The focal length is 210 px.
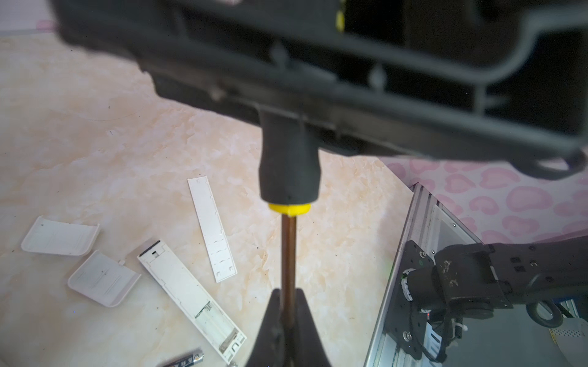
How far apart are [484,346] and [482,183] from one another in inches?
13.23

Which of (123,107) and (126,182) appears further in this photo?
(123,107)

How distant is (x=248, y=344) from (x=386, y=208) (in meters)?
0.388

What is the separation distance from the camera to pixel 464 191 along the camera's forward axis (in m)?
0.547

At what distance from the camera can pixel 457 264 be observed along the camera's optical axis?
30.7cm

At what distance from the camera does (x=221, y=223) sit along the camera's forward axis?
1.017 feet

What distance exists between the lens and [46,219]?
0.762 feet

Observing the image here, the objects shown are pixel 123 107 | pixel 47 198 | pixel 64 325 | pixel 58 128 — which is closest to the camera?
pixel 64 325

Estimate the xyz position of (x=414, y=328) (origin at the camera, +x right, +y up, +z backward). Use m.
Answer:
(0.219, -0.230, -0.348)

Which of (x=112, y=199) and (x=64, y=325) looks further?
(x=112, y=199)

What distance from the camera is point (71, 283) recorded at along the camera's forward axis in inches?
8.49

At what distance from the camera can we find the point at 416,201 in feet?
1.791

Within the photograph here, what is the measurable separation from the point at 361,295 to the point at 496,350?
1.075ft

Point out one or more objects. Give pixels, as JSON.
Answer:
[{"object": "screwdriver", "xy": [289, 171]}]

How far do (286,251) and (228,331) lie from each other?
226 mm

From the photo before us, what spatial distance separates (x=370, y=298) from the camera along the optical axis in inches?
13.98

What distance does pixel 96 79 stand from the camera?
34.0cm

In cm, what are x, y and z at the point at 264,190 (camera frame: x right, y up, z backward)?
(-0.6, -0.2, -6.1)
